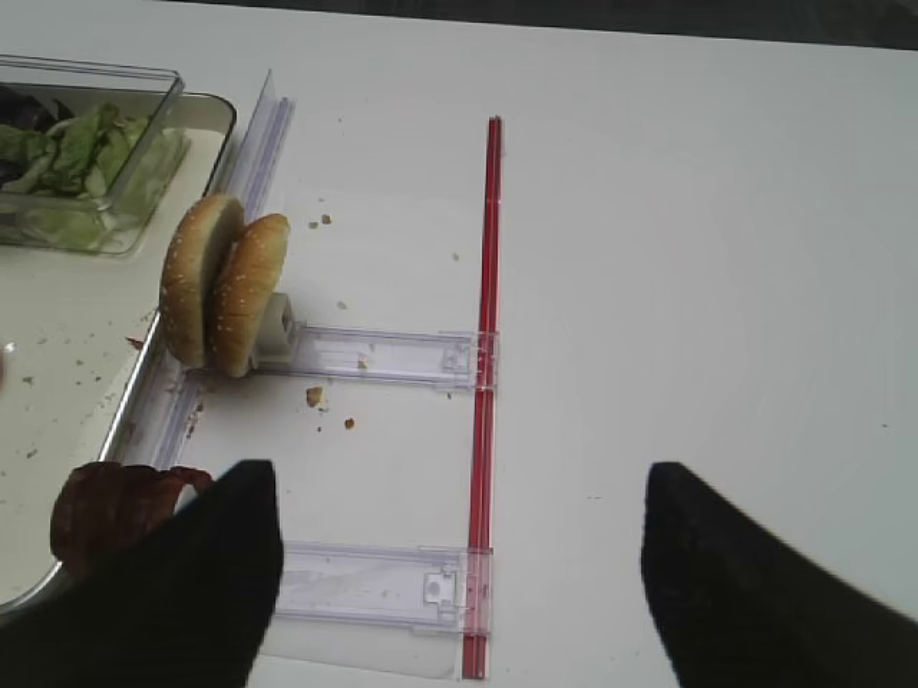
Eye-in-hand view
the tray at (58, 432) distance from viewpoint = 14.6in.
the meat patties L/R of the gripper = Left.
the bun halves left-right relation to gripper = Left.
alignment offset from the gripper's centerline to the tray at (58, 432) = Left: 8.3in, down: 4.5in.
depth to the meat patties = 11.1in.
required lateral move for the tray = Left.
